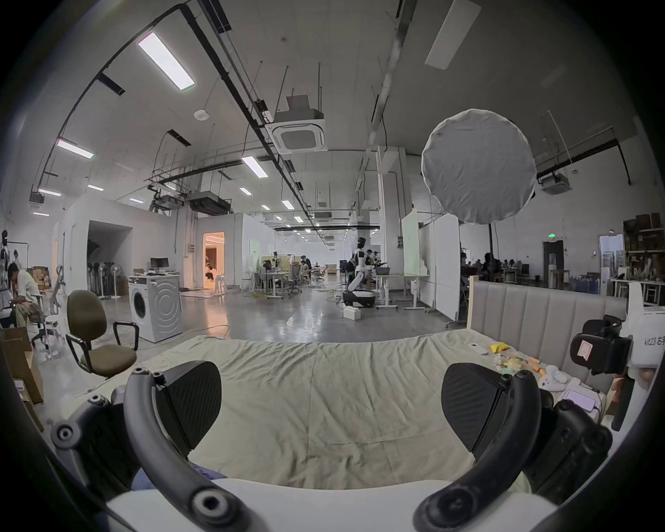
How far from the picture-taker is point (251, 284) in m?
6.905

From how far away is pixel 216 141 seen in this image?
4.910 m

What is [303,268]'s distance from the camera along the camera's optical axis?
735.7 centimetres

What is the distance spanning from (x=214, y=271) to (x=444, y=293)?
7619 mm

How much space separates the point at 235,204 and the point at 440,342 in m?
8.671

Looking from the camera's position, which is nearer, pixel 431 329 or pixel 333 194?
pixel 431 329

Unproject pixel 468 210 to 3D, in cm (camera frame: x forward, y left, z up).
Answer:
(120.1, -100.4, 41.6)

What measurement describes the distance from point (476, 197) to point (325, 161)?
7.039m

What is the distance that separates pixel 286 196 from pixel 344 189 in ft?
8.411

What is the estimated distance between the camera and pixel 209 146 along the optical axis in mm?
5075

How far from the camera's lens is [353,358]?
94.3cm

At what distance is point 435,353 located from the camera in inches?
35.65

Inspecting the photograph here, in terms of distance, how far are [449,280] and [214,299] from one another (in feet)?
19.064

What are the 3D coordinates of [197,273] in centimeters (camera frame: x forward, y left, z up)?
(653.3, 524.4, -24.3)

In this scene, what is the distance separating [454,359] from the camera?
799 mm

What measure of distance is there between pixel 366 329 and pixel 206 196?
6449 millimetres

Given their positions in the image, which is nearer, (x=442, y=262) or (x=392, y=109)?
(x=442, y=262)

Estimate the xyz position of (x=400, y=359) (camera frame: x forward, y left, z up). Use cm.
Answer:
(89.9, -34.4, -47.2)

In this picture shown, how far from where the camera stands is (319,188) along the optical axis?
8423 mm

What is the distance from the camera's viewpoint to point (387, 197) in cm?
619.0

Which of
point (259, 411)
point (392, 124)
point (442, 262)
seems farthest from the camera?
point (392, 124)

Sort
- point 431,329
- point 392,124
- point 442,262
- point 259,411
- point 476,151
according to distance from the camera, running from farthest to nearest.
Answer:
point 392,124 → point 442,262 → point 431,329 → point 476,151 → point 259,411

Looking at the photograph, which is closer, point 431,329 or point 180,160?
point 431,329
